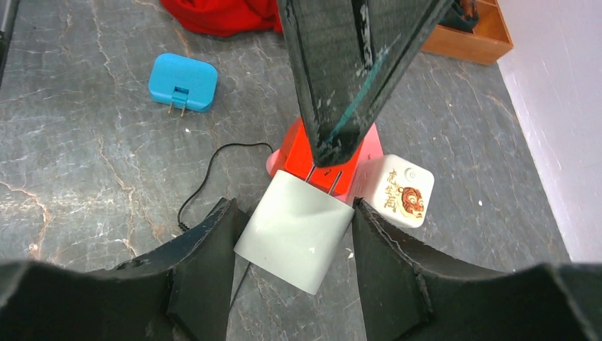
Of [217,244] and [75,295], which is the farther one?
[217,244]

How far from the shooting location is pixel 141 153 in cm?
29.9

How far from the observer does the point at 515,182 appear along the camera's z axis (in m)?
0.47

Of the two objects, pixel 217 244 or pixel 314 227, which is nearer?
pixel 217 244

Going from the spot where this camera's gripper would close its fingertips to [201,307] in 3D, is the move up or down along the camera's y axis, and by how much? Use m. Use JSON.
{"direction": "down", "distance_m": 0.021}

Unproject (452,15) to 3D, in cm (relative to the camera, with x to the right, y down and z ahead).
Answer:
(22.9, -23.3, 45.5)

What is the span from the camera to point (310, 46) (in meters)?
0.09

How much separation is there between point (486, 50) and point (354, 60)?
1.763 ft

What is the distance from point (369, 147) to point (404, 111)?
0.441 feet

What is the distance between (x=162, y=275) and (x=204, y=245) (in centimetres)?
2.7

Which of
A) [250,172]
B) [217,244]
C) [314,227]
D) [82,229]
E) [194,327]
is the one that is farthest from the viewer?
[250,172]

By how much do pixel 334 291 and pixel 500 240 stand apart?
0.867 ft

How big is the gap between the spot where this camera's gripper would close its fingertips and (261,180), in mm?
187

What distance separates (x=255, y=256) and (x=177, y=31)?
0.33m

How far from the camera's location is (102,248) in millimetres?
262

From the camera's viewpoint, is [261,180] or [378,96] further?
[261,180]

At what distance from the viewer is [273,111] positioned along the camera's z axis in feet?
1.20

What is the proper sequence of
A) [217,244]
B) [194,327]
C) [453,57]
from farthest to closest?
[453,57]
[217,244]
[194,327]

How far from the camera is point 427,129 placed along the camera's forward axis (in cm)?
44.4

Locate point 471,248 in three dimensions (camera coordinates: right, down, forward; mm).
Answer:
(225, 100, 399)

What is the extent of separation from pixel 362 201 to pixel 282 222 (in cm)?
3.7

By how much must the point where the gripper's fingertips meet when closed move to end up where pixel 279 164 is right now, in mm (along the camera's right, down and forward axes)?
(-17, -23, 127)

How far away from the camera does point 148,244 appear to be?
10.82 inches

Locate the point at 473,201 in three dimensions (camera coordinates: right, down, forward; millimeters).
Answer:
(243, 42, 428)

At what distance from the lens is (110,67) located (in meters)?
0.32

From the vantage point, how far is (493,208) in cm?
43.7

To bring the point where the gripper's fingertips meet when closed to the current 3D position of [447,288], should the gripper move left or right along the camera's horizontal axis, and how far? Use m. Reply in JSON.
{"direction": "right", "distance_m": 0.027}
